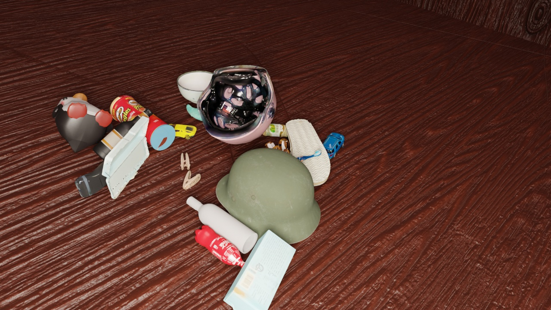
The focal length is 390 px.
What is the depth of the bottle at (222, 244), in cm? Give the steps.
Opposite edges: (196, 229), (243, 265)
Physical span across the line of sight: about 12.7 cm
Apparent span = sqrt((243 - 196)^2 + (265 - 229)^2) = 59 px
Distance from the camera = focal length * physical span / apparent span = 390 * 12.7 / 59 = 83.9 cm
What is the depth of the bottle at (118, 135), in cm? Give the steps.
Opposite edges: (98, 155), (147, 109)
Physical span across the line of sight: about 18.3 cm
Apparent span = sqrt((147 - 98)^2 + (155 - 109)^2) = 67 px
Distance from the camera = focal length * physical span / apparent span = 390 * 18.3 / 67 = 106.5 cm
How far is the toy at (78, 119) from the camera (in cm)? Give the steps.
Opposite edges: (63, 97), (98, 141)
Physical span across the line of sight: about 16.3 cm
Apparent span = sqrt((98 - 63)^2 + (141 - 97)^2) = 56 px
Distance from the camera = focal length * physical span / apparent span = 390 * 16.3 / 56 = 113.5 cm
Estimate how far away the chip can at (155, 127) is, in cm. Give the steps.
Opposite edges: (113, 100), (171, 144)
Physical span across the line of sight: about 21.6 cm
Apparent span = sqrt((171 - 113)^2 + (144 - 100)^2) = 73 px
Distance from the camera = focal length * physical span / apparent span = 390 * 21.6 / 73 = 115.4 cm
